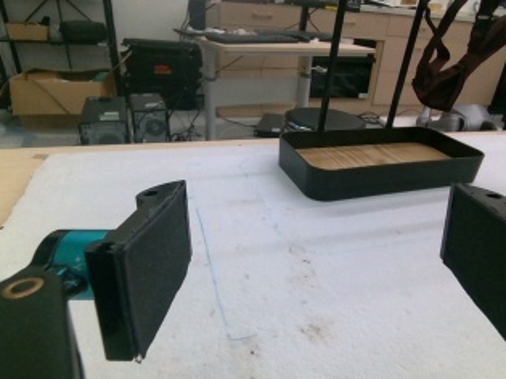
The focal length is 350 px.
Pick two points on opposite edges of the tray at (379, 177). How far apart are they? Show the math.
Physical size ≈ 20.0 cm
Opposite edges: (281, 167), (482, 158)
Size in pixels = √((482 - 281)² + (167 - 158)²) = 201 px
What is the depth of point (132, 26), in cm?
271.1
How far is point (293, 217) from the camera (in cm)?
28.1
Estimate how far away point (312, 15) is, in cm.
222.5
